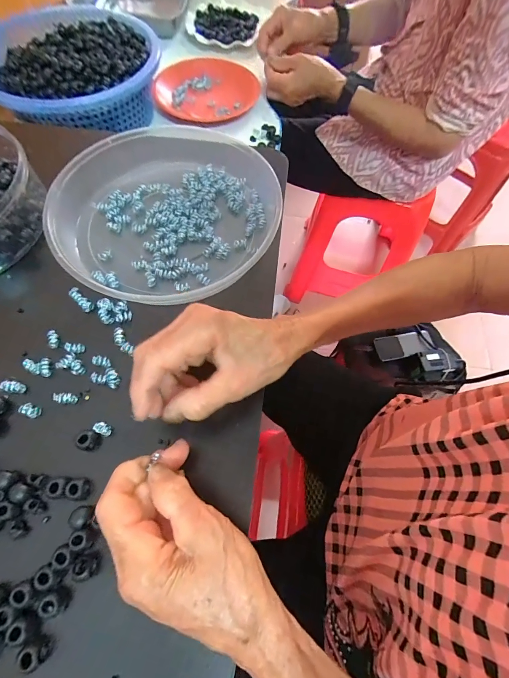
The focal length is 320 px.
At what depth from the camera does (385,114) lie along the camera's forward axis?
1.899ft

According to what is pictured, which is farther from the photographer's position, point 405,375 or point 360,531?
point 405,375

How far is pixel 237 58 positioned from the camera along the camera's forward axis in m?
0.689

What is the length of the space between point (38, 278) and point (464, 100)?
65.6 centimetres

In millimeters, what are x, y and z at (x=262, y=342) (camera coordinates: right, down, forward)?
(6, 3, 236)

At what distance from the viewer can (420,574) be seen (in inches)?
8.50

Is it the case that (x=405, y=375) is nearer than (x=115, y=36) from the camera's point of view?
No

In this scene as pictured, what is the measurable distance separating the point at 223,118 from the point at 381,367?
59.4 cm

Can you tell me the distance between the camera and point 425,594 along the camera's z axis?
8.12 inches

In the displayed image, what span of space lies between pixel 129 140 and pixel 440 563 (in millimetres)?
486

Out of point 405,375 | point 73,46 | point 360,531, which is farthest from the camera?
point 405,375

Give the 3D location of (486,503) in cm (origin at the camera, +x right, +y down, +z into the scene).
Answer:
(14.4, 10.3, 20.1)

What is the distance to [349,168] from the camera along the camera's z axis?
2.345 feet

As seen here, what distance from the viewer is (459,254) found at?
0.317 m

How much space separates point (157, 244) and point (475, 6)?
0.527 meters

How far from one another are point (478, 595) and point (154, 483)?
188 millimetres

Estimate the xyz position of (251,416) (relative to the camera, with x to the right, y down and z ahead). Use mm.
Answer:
(-3, 73, 304)

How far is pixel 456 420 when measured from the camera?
0.241m

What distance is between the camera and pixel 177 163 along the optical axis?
0.404 meters

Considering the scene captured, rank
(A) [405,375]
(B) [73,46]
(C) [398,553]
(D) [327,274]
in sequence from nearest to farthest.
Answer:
1. (C) [398,553]
2. (B) [73,46]
3. (A) [405,375]
4. (D) [327,274]

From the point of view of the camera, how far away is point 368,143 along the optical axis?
67.2 centimetres

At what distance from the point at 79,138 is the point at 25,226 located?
0.553ft

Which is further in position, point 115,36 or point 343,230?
point 343,230
